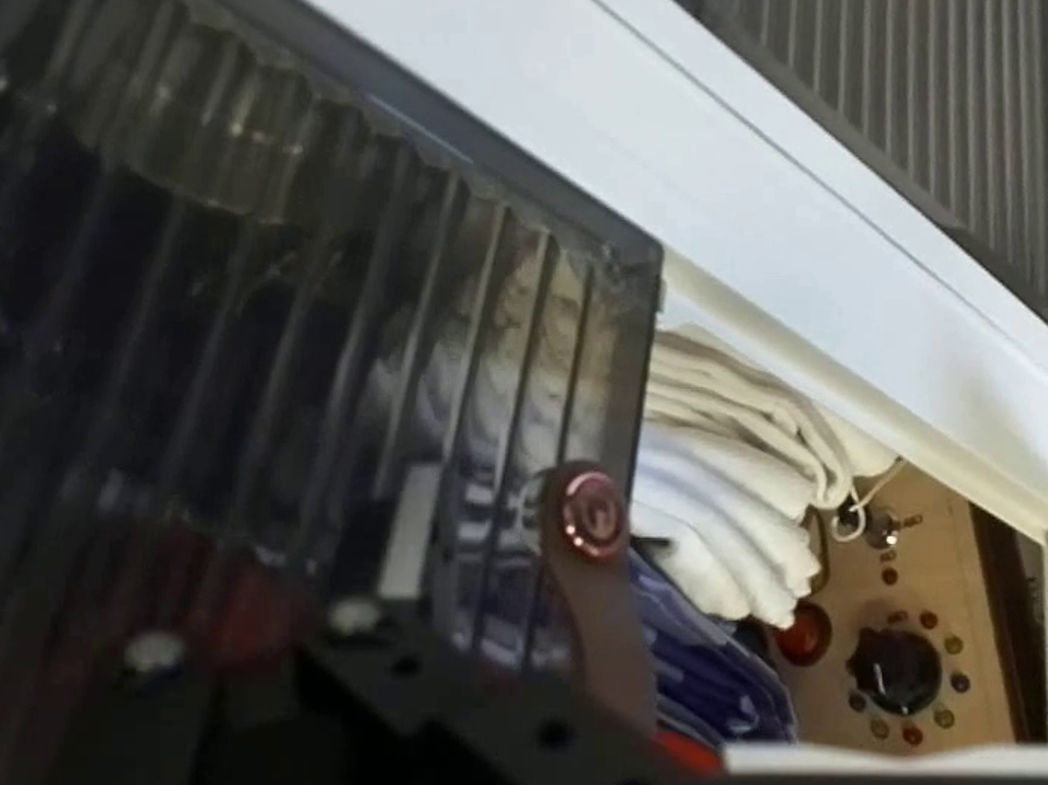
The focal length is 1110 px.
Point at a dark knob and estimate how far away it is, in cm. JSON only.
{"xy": [897, 663], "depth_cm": 38.0}
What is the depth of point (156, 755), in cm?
9.4
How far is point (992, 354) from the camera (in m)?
0.336
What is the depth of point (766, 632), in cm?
41.6
